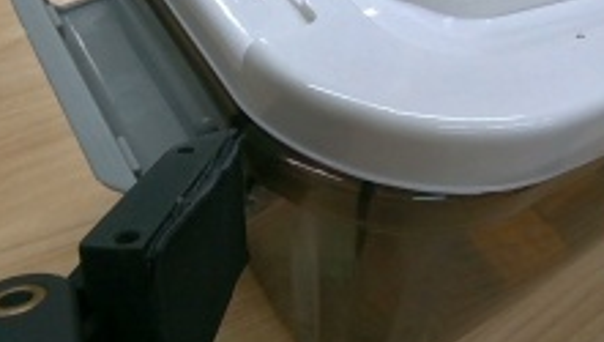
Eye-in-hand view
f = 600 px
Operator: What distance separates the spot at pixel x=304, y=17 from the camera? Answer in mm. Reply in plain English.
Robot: The camera is separated from the spot at pixel x=304, y=17 by 122 mm.
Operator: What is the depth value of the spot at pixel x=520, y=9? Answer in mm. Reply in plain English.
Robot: The spot at pixel x=520, y=9 sits 118 mm from the camera.
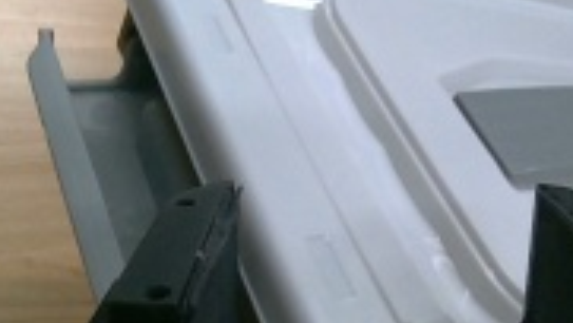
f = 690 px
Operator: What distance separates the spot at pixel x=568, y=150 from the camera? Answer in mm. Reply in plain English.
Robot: The camera is separated from the spot at pixel x=568, y=150 by 171 mm.
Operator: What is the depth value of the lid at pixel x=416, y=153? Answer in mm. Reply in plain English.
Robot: The lid at pixel x=416, y=153 sits 141 mm from the camera.
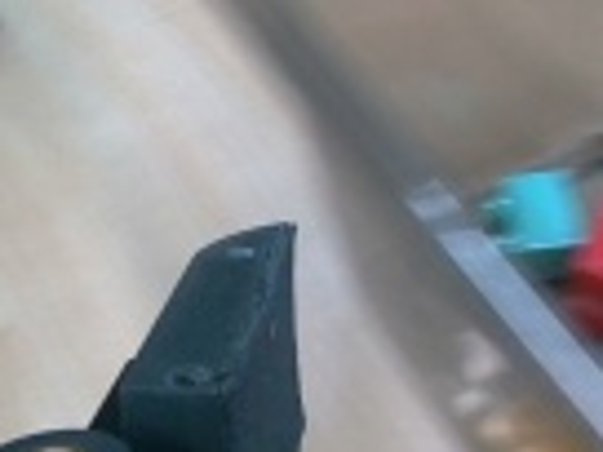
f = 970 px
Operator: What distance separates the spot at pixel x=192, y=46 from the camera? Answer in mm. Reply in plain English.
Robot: The camera is separated from the spot at pixel x=192, y=46 by 387 mm.
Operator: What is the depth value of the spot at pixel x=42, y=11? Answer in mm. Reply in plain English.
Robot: The spot at pixel x=42, y=11 sits 414 mm from the camera.
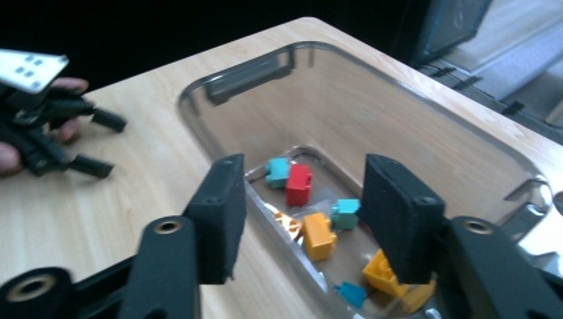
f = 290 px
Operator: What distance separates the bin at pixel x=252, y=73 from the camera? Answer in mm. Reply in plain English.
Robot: The camera is separated from the bin at pixel x=252, y=73 by 274 mm.
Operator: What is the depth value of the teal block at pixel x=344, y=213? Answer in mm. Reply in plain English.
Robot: The teal block at pixel x=344, y=213 sits 266 mm from the camera.
